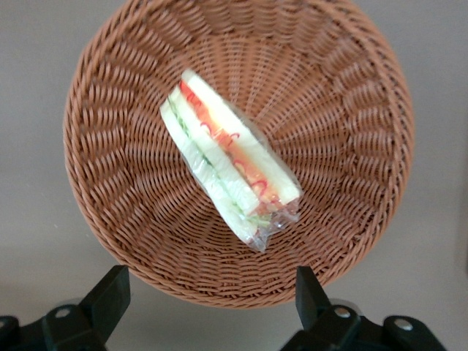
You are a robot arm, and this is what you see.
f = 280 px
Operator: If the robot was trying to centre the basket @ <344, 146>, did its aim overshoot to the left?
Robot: yes
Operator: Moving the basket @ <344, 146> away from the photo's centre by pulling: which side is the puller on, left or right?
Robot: right
